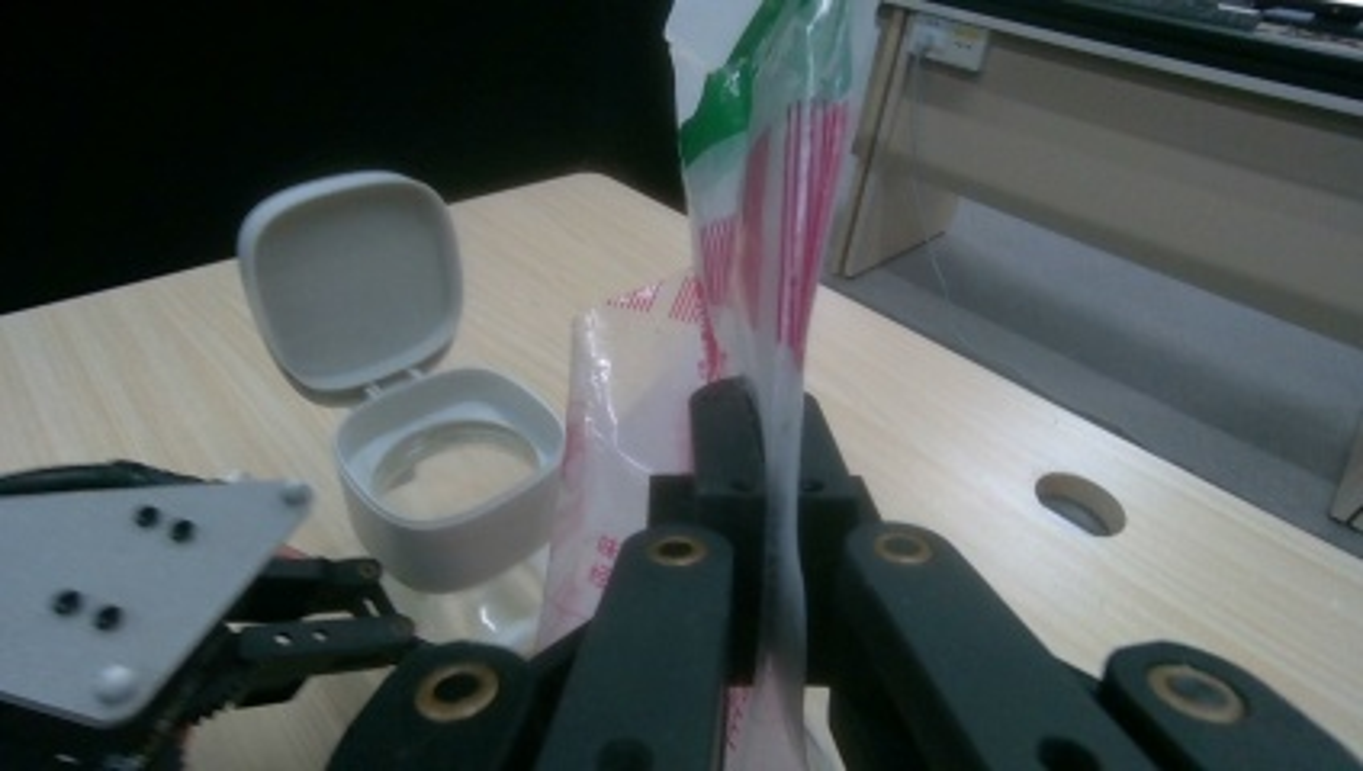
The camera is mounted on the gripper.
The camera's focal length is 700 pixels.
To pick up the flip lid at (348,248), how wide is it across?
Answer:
I'd put it at 7.4 cm.
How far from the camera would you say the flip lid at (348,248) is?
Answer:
The depth is 24.2 cm.
